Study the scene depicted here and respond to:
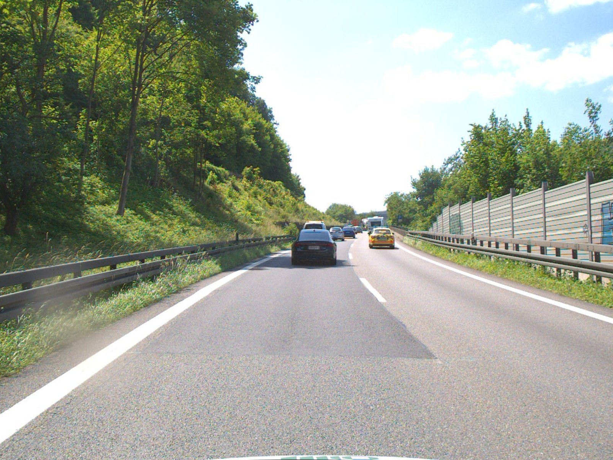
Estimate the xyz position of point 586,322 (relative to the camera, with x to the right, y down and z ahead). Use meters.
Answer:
(4.90, 1.54, 10.91)

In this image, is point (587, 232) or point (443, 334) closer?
point (443, 334)

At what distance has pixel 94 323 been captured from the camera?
29.6 ft

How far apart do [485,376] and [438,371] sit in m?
0.49

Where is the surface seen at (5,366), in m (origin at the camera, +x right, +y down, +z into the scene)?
(-3.08, 1.33, 6.30)

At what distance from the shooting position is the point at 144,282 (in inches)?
492

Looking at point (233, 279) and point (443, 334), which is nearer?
point (443, 334)

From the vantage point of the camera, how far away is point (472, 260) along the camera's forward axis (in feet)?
87.8

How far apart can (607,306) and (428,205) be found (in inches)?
2495

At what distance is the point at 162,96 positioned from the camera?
4198 centimetres

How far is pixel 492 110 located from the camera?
36.9 m

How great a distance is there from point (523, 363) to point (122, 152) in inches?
1485

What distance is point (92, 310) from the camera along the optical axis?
942 centimetres

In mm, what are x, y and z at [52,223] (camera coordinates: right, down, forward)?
(-11344, -266, 27438)

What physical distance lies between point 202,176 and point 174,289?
1400 inches

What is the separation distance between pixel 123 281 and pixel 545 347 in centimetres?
783

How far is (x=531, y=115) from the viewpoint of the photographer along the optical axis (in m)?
35.5

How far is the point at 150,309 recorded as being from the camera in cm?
1120

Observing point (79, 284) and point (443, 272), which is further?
point (443, 272)

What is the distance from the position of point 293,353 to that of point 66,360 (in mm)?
2640

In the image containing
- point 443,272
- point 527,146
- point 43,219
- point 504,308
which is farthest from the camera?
point 527,146

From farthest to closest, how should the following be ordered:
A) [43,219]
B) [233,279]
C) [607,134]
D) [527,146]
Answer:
[527,146]
[43,219]
[607,134]
[233,279]

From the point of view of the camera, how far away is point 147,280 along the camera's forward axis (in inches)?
566
